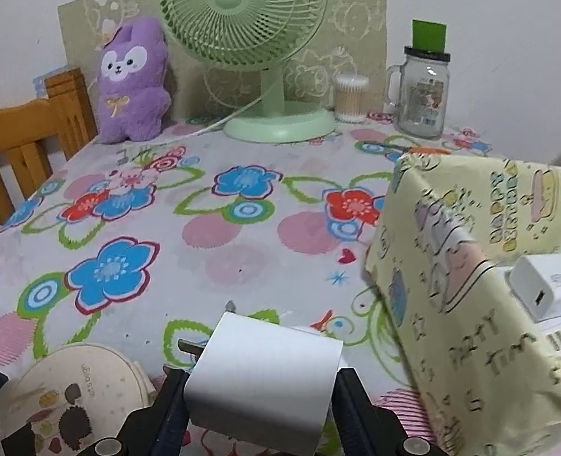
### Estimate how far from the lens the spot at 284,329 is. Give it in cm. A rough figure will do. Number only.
12

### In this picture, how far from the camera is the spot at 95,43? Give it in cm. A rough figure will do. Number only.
55

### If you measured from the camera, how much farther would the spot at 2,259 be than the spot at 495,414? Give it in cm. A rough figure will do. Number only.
20

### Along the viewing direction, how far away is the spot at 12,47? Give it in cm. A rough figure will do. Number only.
52

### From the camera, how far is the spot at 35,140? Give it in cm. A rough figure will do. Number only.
61

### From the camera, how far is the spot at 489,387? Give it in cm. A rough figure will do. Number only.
10

